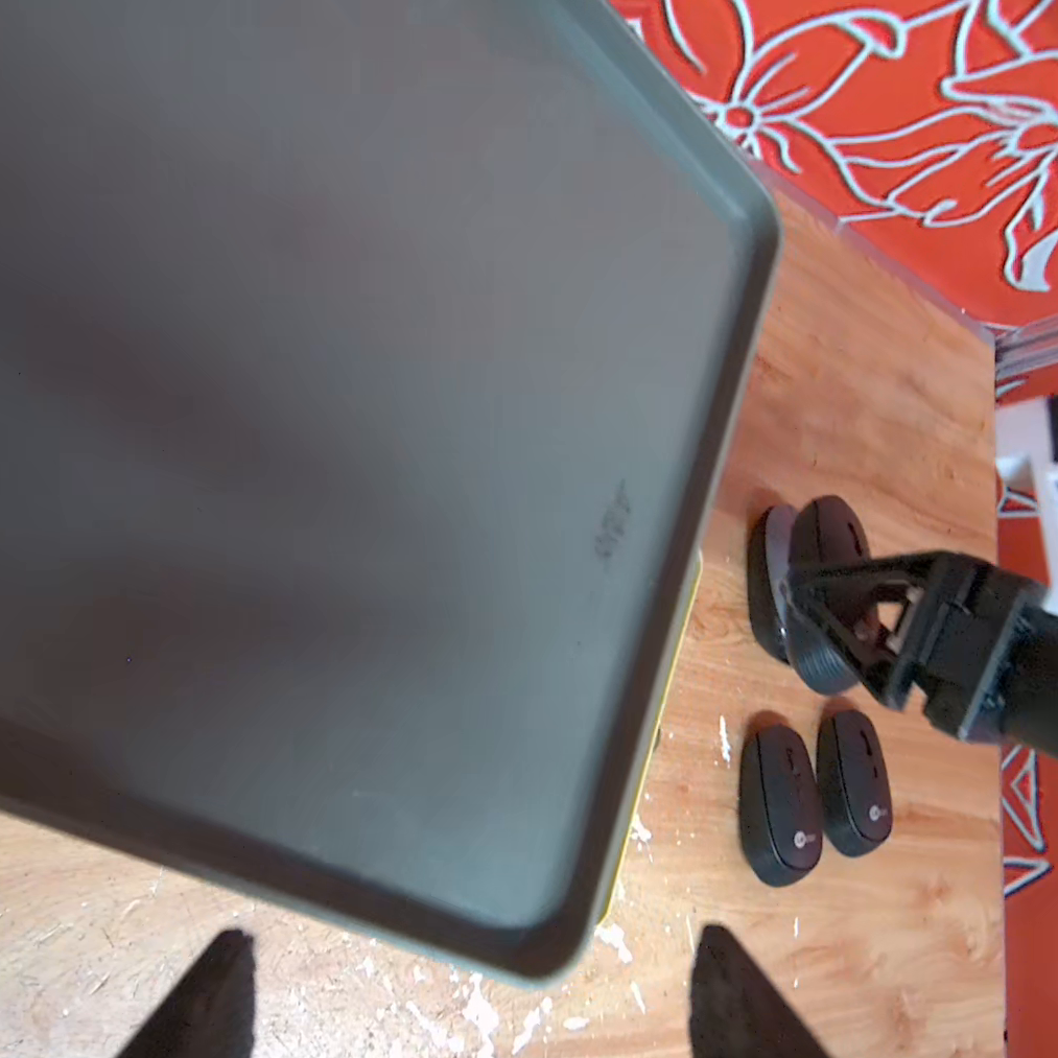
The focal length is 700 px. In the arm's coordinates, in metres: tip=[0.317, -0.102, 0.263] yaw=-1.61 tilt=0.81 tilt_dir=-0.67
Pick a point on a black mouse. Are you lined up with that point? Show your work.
Black mouse: pixel (777, 780)
Spot straight below the gripper: (371, 903)
Offset right in the picture: about 0.374 m
Offset up in the picture: about -0.022 m (measured in the arm's xy plane; from this camera angle, the point appears above the landing spot)
Picture right, in the arm's axes = (cos(yaw), sin(yaw)) = (cos(-1.61), sin(-1.61)) = (-0.039, -0.999)
Picture up, in the arm's axes = (-sin(yaw), cos(yaw)) = (0.999, -0.039)
Move = offset right * picture right + offset up * picture up = 0.374 * (-0.039, -0.999) + (-0.022) * (0.999, -0.039) = (-0.037, -0.373) m
Goal = tip + move = (0.317, -0.102) + (-0.037, -0.373) = (0.280, -0.475) m
Length of the move = sqrt((-0.037)^2 + (-0.373)^2) = 0.375 m
Lined up (within 0.02 m)? 0.375 >= 0.02, so no
